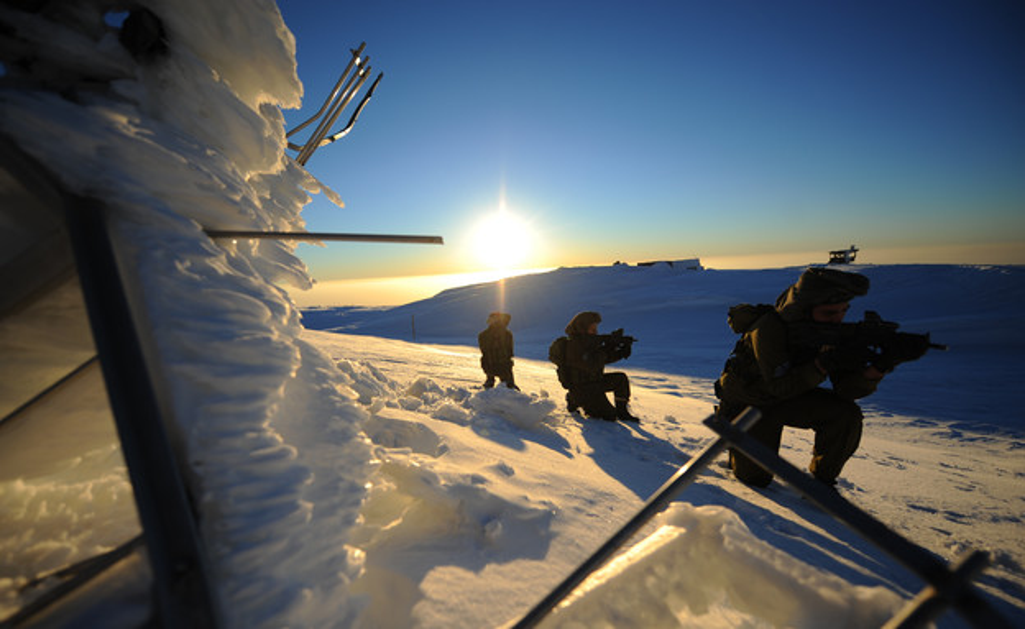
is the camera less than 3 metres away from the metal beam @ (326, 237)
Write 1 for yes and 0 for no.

1

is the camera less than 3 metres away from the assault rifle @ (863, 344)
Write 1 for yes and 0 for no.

1

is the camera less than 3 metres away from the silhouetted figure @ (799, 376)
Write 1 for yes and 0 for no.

1

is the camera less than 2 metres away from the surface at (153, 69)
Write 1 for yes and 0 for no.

1

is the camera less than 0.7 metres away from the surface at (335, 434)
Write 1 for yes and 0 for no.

0

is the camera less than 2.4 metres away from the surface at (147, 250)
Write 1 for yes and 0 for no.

1

